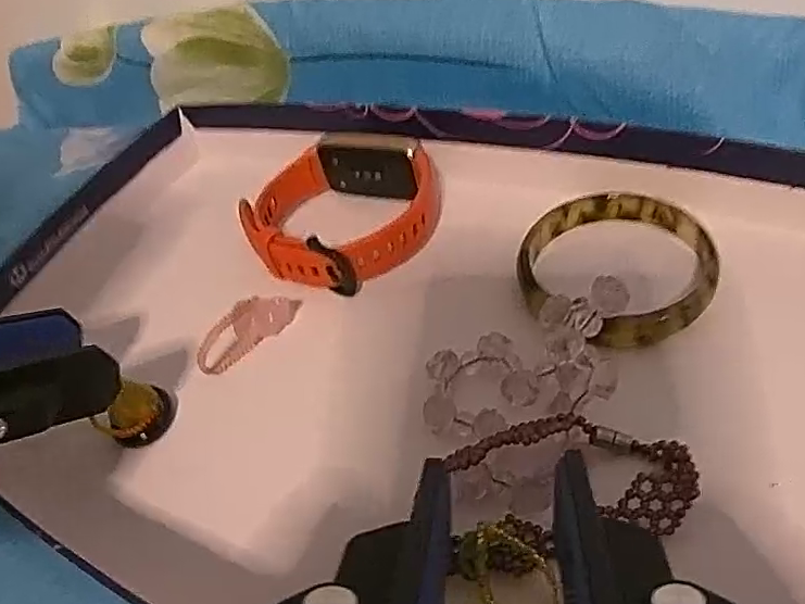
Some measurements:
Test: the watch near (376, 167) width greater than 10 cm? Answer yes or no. No.
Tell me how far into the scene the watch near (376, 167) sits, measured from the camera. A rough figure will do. 24 cm.
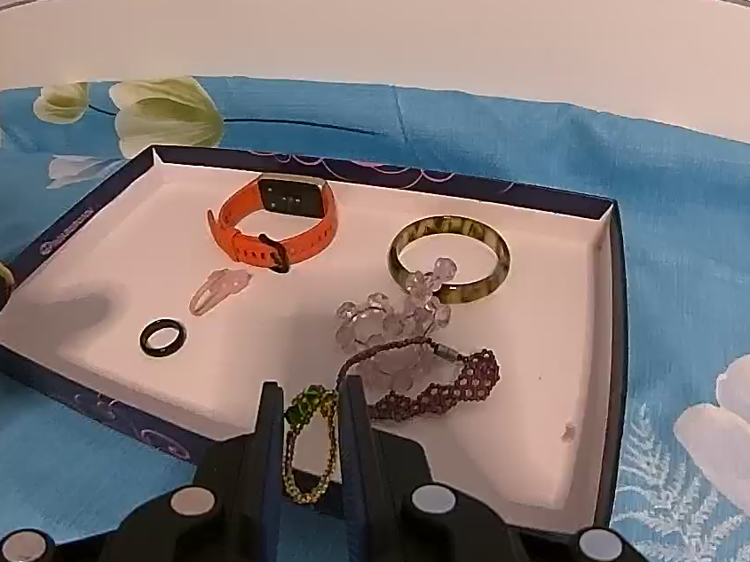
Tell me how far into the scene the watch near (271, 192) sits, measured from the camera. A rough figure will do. 32 cm.
